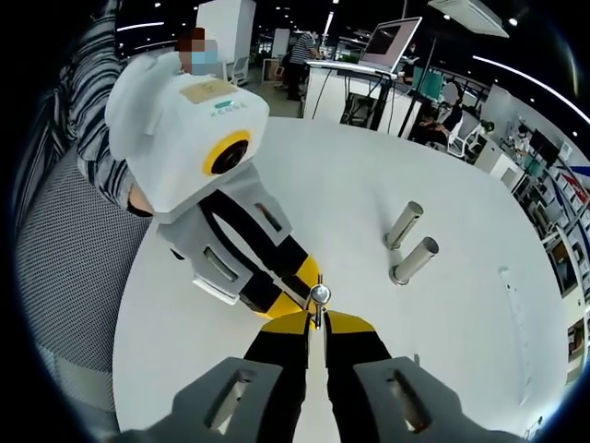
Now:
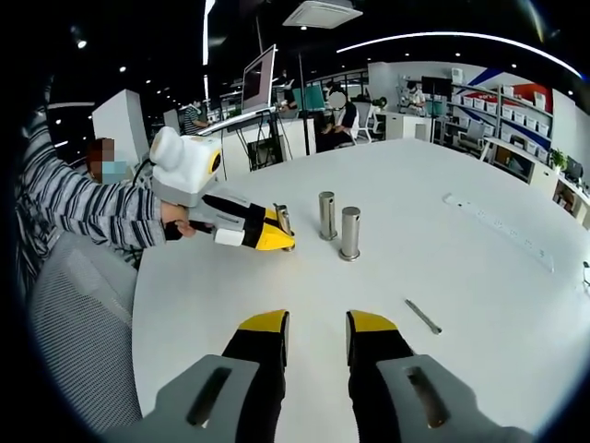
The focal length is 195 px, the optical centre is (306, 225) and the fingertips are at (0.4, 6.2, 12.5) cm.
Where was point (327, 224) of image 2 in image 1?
[398, 233]
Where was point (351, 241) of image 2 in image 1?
[410, 269]
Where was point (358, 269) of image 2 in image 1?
[399, 296]
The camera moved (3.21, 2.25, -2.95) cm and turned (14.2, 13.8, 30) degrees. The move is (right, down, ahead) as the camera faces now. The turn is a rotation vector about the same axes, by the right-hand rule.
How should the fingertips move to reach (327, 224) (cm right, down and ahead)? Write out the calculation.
Same point in image 1: (398, 233)
Lens distortion: too large to triangulate
Depth ≈ 25.5 cm
Right of the camera = (x - centre x) × depth / focal length = (327 - 306) × 25.5 / 195 = 2.7 cm
Down from the camera = (y - centre y) × depth / focal length = (224 - 225) × 25.5 / 195 = -0.1 cm
Offset = (right, down, depth) - fingertips = (2.7, -0.1, 25.5) - (0.4, 6.2, 12.5) = (2.3, -6.3, 13.0) cm
Between the fingers? no
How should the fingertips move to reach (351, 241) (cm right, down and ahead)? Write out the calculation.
Same point in image 1: (410, 269)
Lens distortion: too large to triangulate
Depth ≈ 21.6 cm
Right of the camera = (x - centre x) × depth / focal length = (351 - 306) × 21.6 / 195 = 5.0 cm
Down from the camera = (y - centre y) × depth / focal length = (241 - 225) × 21.6 / 195 = 1.8 cm
Offset = (right, down, depth) - fingertips = (5.0, 1.8, 21.6) - (0.4, 6.2, 12.5) = (4.6, -4.4, 9.1) cm
Between the fingers? no
